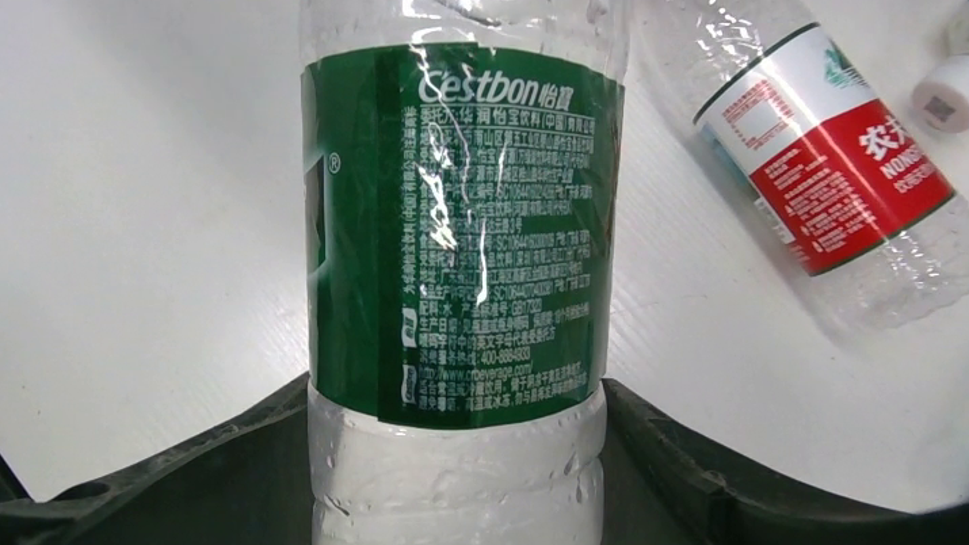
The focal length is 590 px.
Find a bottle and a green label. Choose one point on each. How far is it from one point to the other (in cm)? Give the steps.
Bottle: pixel (882, 233), depth ≈ 23.1 cm
Green label: pixel (460, 133), depth ≈ 8.3 cm
Offset across the image ≈ 16.6 cm
Depth offset = 23.1 - 8.3 = 14.8 cm
Distance = sqrt(offset across the image^2 + depth offset^2) = sqrt(16.6^2 + 14.8^2) = 22.2 cm
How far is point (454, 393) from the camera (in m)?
0.090
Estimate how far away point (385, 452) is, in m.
0.092
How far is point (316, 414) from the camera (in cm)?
10.2
